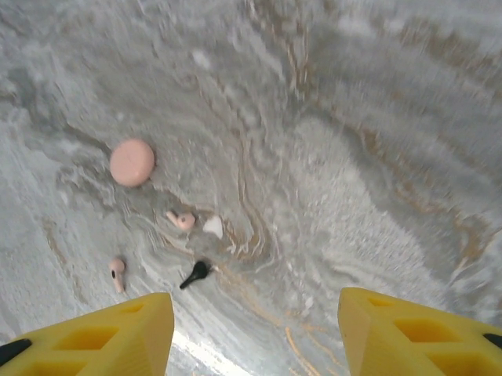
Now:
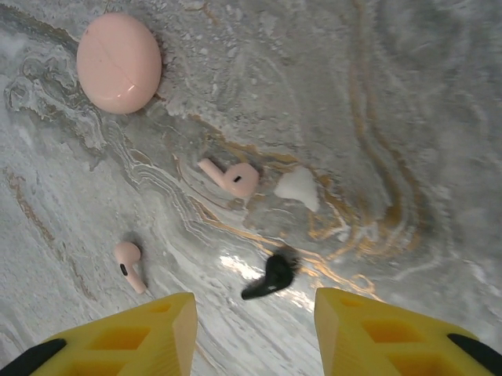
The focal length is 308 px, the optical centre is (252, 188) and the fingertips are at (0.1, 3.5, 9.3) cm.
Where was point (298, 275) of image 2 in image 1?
[210, 274]
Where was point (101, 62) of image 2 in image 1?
[124, 160]
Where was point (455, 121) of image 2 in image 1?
[278, 195]
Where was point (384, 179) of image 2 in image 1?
[251, 221]
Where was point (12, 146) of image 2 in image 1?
[53, 203]
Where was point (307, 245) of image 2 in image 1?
[216, 256]
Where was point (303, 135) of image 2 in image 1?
[217, 201]
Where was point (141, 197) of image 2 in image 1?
[131, 233]
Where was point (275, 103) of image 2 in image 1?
[206, 185]
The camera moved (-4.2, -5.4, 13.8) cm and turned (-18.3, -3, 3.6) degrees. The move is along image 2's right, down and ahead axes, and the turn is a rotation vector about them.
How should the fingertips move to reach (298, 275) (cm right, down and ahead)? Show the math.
Same point in image 1: (210, 274)
Lens distortion: small
Corrected for the turn = (210, 274) rotated by (18.3, 3, -3.6) degrees = (230, 175)
Parallax in y = 175 − 275 = -100 px
Pixels from centre = 175 − 188 = -13 px
Depth = (focal length × move down − pixels from centre × move ahead) ÷ parallax = (308 × (-5.4) − (-13) × 13.8) ÷ (-100) = (-1663.2 − (-179.4)) ÷ (-100) = -1483.8 ÷ (-100) = 14.8 cm
Right of the camera = (x − centre x) × depth ÷ focal length = (298 − 252) × 14.8 ÷ 308 = 2.2 cm
Down from the camera = (y − centre y) × depth ÷ focal length = (275 − 188) × 14.8 ÷ 308 = 4.2 cm
From the fingertips = (right, down, depth) − fingertips = (2.2, 4.2, 14.8) − (0.1, 3.5, 9.3) = (2.1, 0.7, 5.5) cm
Between the fingers? no
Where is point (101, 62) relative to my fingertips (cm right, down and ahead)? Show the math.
Same point in image 1: (124, 160)
Lens distortion: small
Corrected for the turn = (124, 160) rotated by (18.3, 3, -3.6) degrees = (128, 64)
Parallax in x = 128 − 101 = 27 px
Pixels from centre = 128 − 252 = -124 px
Depth = (focal length × move right − pixels from centre × move ahead) ÷ parallax = (308 × (-4.2) − (-124) × 13.8) ÷ 27 = (-1293.6 − (-1711.2)) ÷ 27 = 417.6 ÷ 27 = 15.5 cm
Right of the camera = (x − centre x) × depth ÷ focal length = (101 − 252) × 15.5 ÷ 308 = -7.6 cm
Down from the camera = (y − centre y) × depth ÷ focal length = (62 − 188) × 15.5 ÷ 308 = -6.3 cm
From the fingertips = (right, down, depth) − fingertips = (-7.6, -6.3, 15.5) − (0.1, 3.5, 9.3) = (-7.7, -9.8, 6.2) cm
Between the fingers? no
